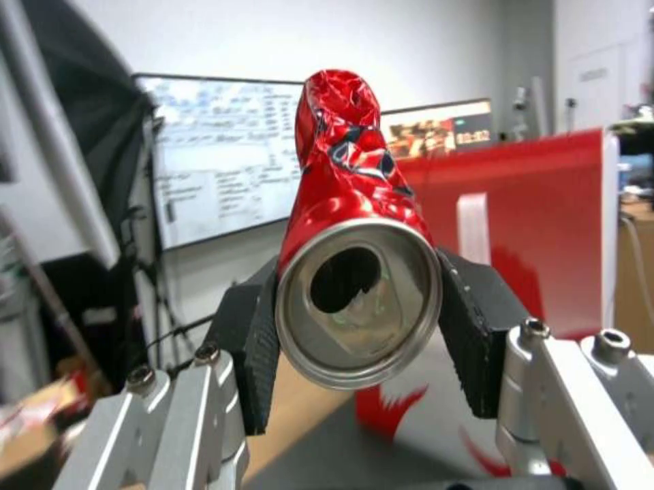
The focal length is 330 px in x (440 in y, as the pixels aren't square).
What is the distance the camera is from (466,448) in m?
0.379

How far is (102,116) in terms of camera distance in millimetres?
997

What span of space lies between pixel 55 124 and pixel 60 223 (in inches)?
61.62

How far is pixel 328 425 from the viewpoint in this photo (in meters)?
0.511

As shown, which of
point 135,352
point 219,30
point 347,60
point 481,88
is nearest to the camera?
point 135,352

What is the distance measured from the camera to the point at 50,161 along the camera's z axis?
3.060 feet

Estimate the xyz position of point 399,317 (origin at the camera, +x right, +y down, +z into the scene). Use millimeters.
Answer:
(25, 17, 110)

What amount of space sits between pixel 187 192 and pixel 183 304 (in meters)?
0.661

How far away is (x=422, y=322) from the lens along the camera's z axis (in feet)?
0.359

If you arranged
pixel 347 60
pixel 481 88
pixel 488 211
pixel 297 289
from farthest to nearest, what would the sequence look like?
pixel 481 88
pixel 347 60
pixel 488 211
pixel 297 289

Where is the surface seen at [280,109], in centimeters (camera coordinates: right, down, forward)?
(-37.2, -87.0, 277.0)

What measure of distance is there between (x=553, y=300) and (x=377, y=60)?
12.035 ft

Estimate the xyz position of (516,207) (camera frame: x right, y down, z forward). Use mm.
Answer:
(167, -27, 287)

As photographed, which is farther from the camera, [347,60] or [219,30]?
[347,60]

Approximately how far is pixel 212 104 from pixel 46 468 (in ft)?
7.424

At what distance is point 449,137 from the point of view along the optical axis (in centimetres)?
148.0

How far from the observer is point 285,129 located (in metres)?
2.808

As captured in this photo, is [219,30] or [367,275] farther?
[219,30]

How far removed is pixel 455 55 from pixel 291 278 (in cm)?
521.6

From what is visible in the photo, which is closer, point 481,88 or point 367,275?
point 367,275

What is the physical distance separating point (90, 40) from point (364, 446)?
1148 millimetres

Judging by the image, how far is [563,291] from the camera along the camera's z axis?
0.287 metres

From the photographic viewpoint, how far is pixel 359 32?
3409 mm
